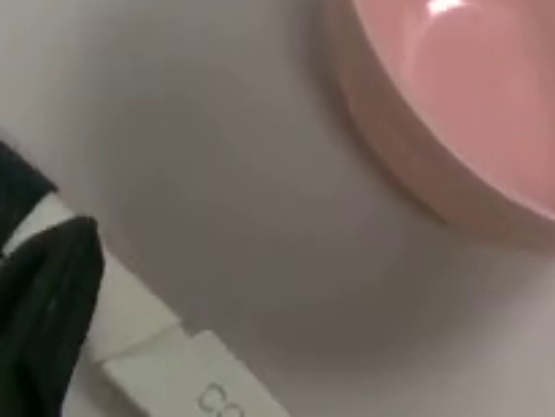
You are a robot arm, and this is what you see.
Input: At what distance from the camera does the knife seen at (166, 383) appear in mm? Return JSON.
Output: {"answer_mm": 235}
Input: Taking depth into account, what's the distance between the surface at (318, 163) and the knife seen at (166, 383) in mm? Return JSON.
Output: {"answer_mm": 86}
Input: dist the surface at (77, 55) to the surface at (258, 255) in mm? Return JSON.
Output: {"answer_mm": 81}
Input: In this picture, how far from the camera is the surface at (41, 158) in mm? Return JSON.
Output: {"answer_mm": 263}
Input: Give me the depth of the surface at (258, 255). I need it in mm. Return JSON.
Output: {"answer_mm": 264}
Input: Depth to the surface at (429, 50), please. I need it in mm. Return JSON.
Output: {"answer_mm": 294}
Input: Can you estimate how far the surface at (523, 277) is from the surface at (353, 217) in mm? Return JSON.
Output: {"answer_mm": 59}
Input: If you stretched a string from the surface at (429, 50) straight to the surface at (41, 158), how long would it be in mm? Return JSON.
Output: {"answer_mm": 126}
